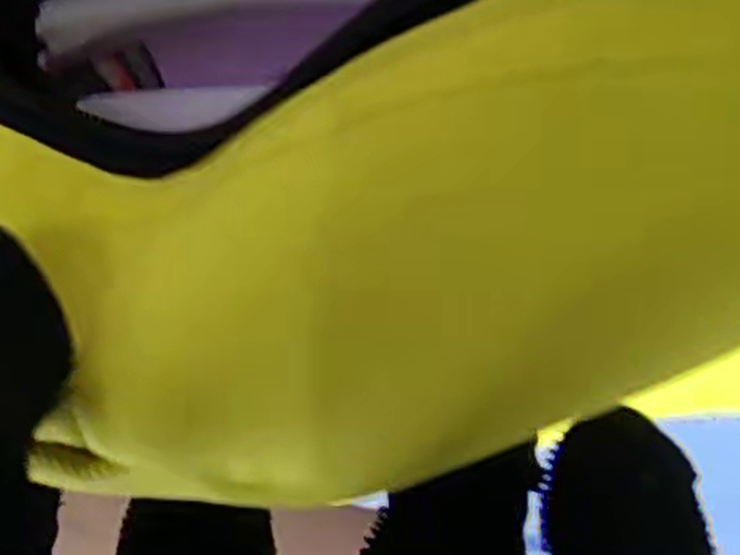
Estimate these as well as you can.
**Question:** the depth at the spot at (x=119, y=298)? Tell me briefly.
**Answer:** The depth at the spot at (x=119, y=298) is 9.8 cm.

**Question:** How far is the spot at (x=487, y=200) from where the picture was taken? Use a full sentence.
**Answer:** In camera coordinates, the spot at (x=487, y=200) has a depth of 8.6 cm.

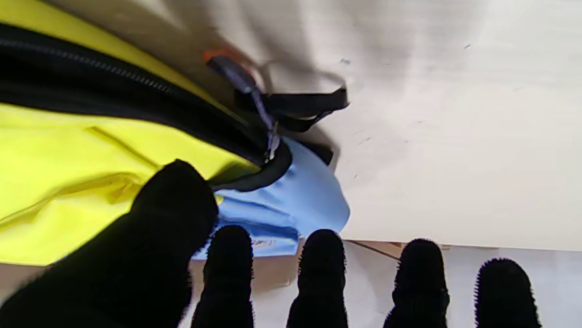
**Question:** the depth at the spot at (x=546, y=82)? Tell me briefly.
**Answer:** The depth at the spot at (x=546, y=82) is 16.6 cm.

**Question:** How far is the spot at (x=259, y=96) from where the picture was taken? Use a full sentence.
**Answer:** In camera coordinates, the spot at (x=259, y=96) has a depth of 17.5 cm.

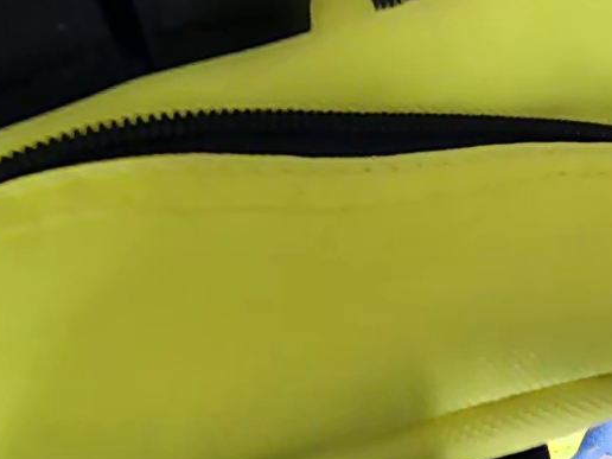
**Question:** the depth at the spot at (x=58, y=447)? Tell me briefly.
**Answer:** The depth at the spot at (x=58, y=447) is 8.1 cm.

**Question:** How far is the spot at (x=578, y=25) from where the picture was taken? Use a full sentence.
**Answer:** In camera coordinates, the spot at (x=578, y=25) has a depth of 12.0 cm.

